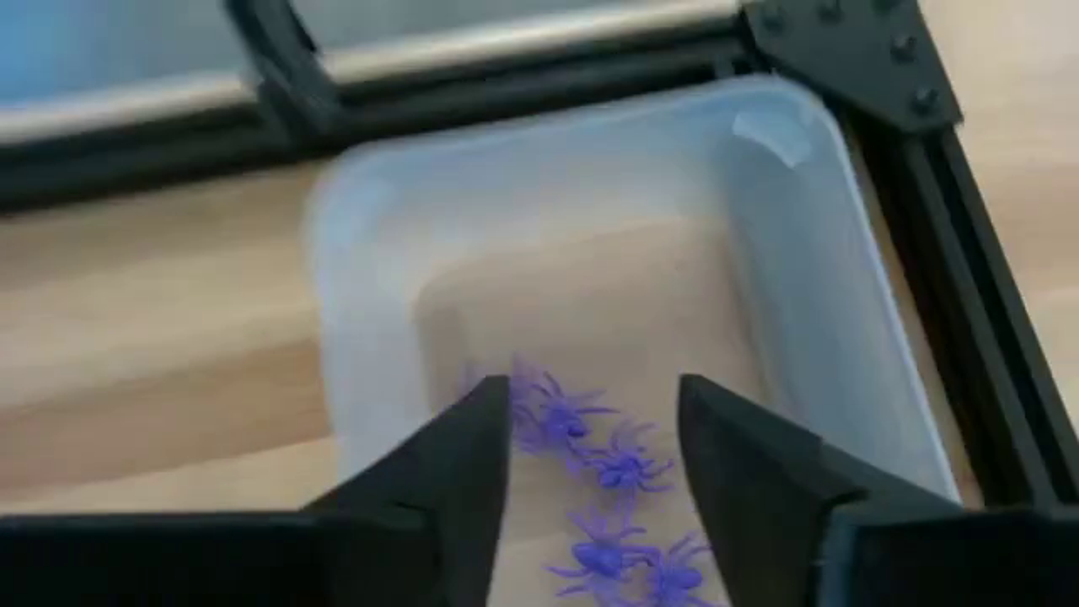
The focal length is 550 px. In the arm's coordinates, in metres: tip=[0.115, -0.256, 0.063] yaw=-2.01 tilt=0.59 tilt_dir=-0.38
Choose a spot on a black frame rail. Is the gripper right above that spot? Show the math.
Black frame rail: at (504, 75)
Going straight down, the gripper lands at: (591, 408)
Offset right in the picture ≈ -0.030 m
Offset up in the picture ≈ 0.115 m
Picture right, in the arm's axes = (cos(yaw), sin(yaw)) = (cos(-2.01), sin(-2.01)) = (-0.425, -0.905)
Picture up, in the arm's axes = (-sin(yaw), cos(yaw)) = (0.905, -0.425)
Move = offset right × picture right + offset up × picture up = -0.030 × (-0.425, -0.905) + 0.115 × (0.905, -0.425) = (0.117, -0.022) m
Goal = tip + move = (0.115, -0.256) + (0.117, -0.022) = (0.232, -0.278) m
Length of the move = √(0.117² + (-0.022)²) = 0.119 m
Lined up (within 0.02 m)? 0.119 ≥ 0.02, so no
